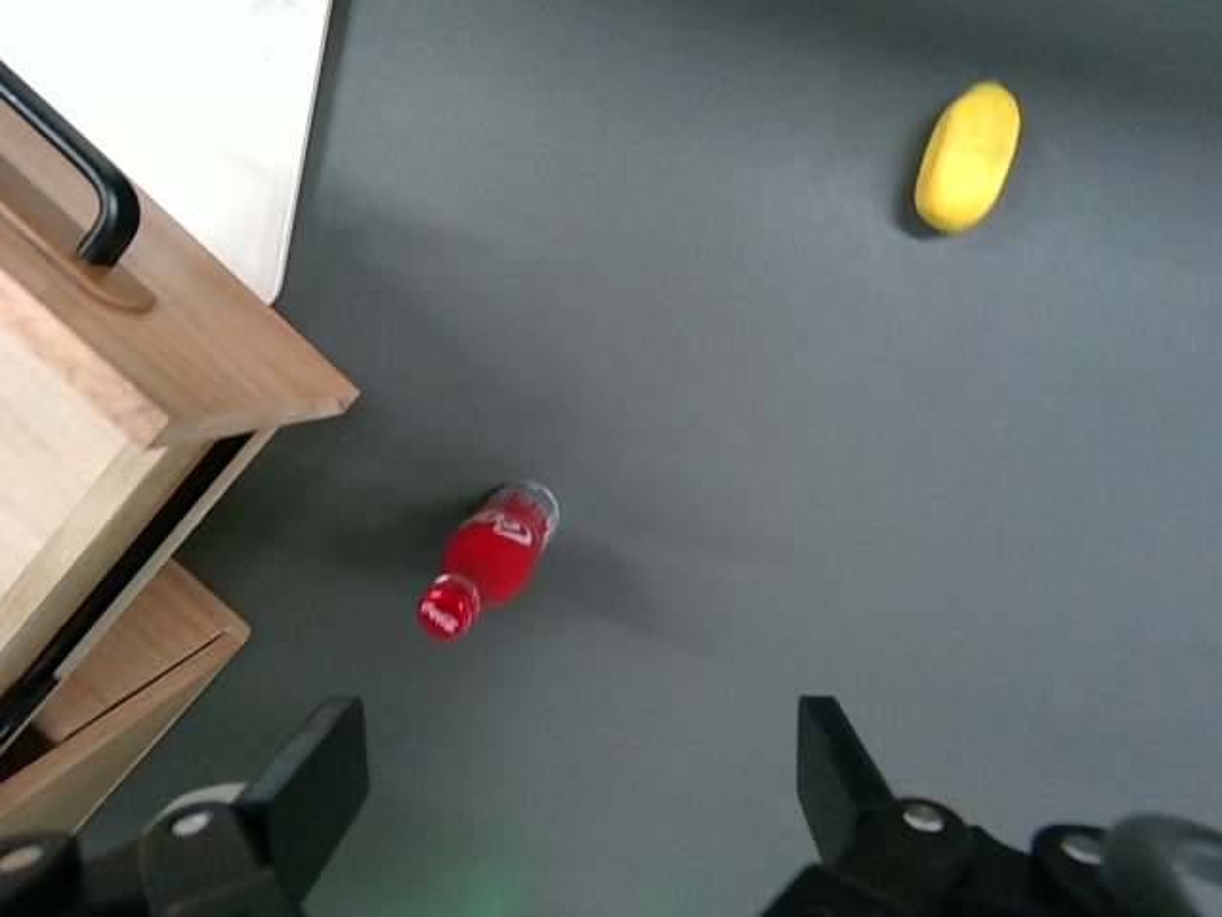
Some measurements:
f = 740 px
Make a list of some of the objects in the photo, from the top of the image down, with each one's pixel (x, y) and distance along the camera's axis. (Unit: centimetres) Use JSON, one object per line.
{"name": "white board", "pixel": [207, 106], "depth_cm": 50.9}
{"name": "yellow mango", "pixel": [970, 149], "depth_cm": 43.8}
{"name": "wooden drawer box", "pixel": [140, 375], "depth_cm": 24.1}
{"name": "red plastic bottle", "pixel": [495, 551], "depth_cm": 42.3}

